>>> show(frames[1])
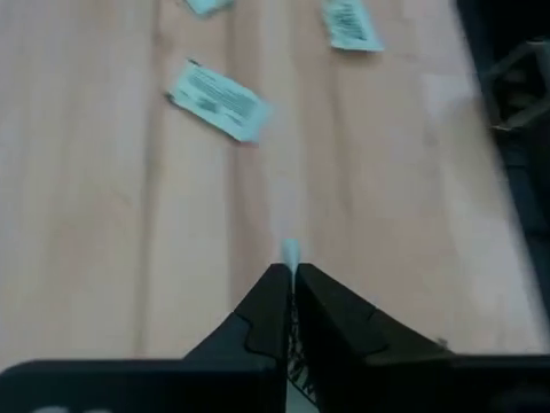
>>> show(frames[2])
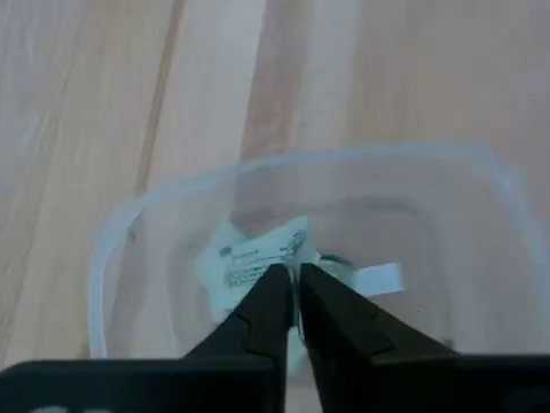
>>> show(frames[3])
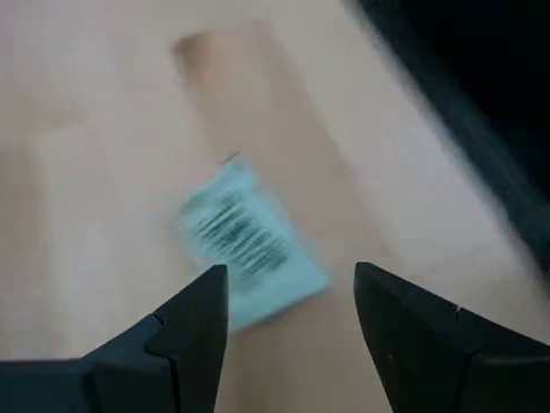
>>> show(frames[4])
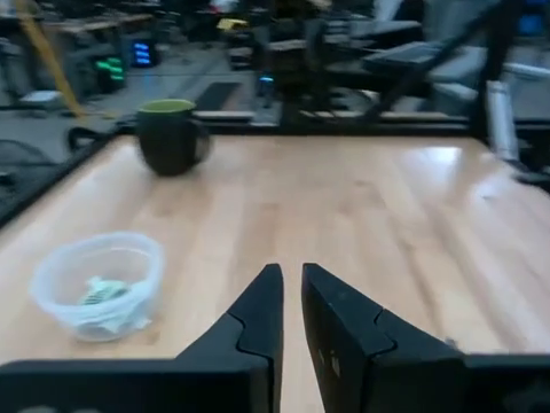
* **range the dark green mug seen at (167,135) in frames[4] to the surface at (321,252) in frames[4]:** 29.2 centimetres.
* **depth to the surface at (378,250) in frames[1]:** 22.2 centimetres.
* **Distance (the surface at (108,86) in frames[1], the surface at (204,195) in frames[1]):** 9.1 centimetres.
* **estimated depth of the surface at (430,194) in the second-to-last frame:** 13.5 centimetres.
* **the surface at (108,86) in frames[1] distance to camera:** 22.1 centimetres.
